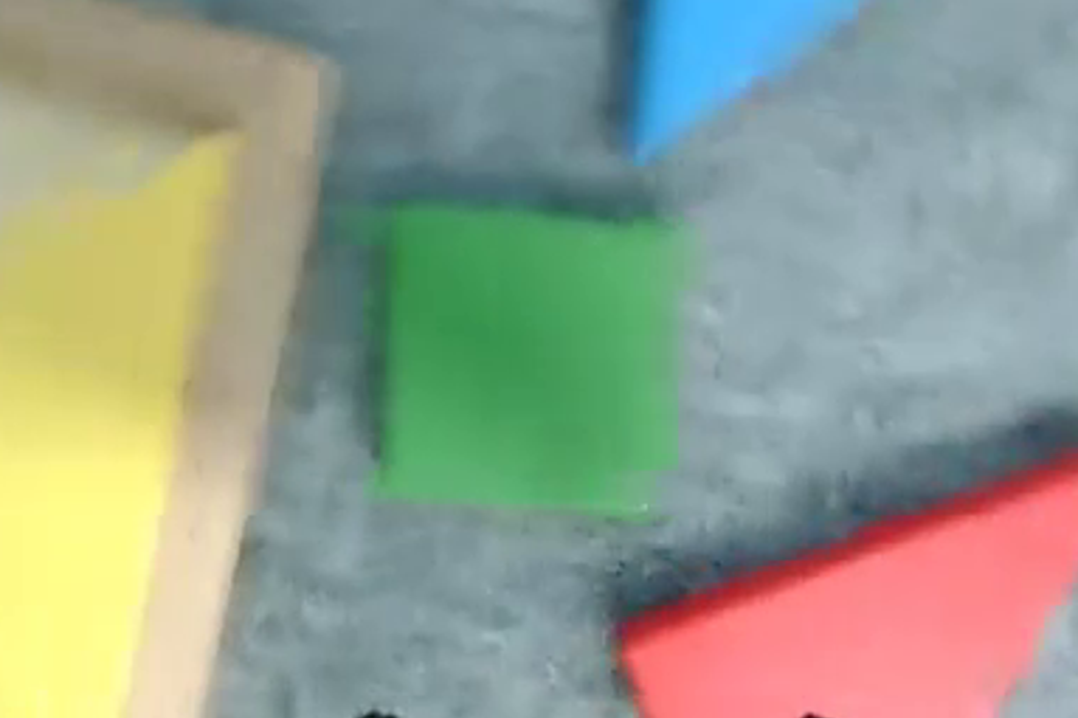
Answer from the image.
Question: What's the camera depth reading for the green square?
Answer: 15.2 cm

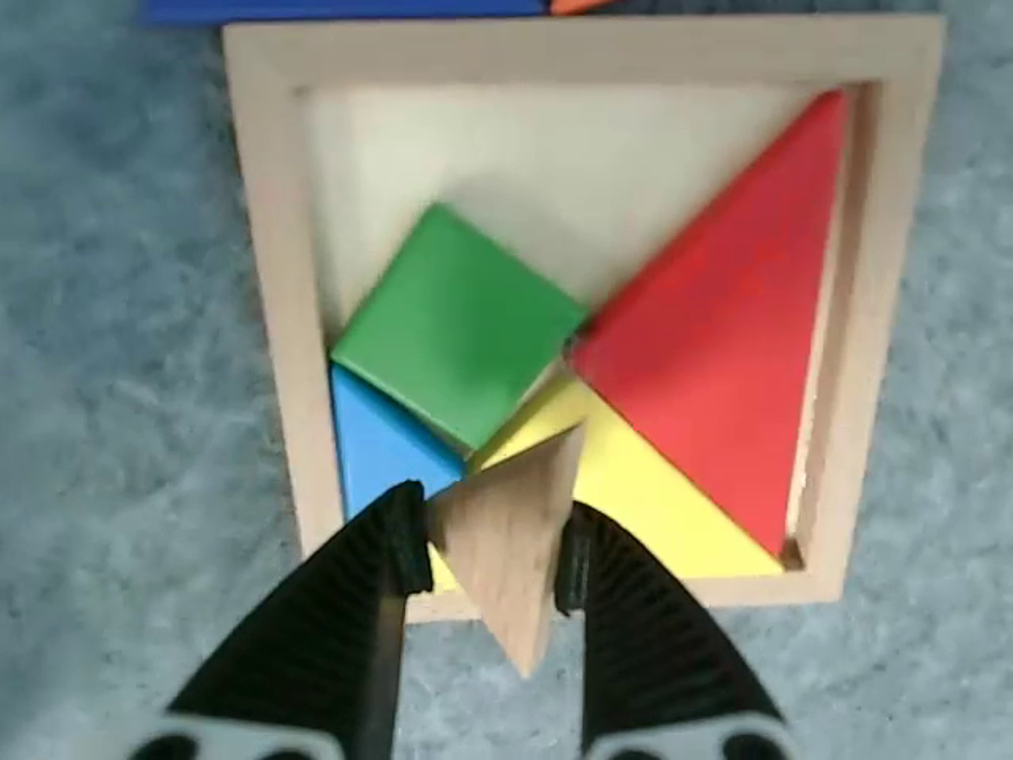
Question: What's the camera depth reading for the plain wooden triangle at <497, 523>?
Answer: 11.2 cm

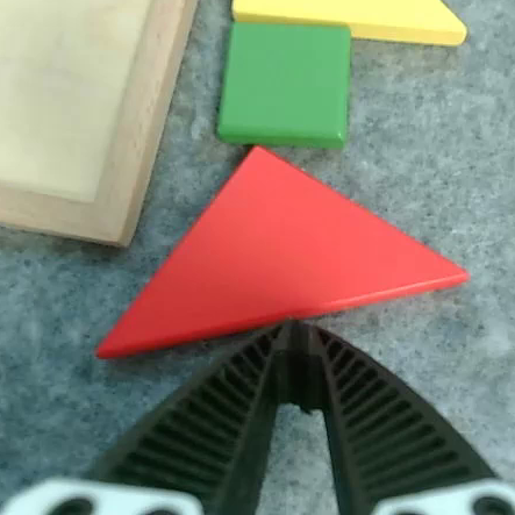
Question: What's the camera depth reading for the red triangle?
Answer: 13.2 cm

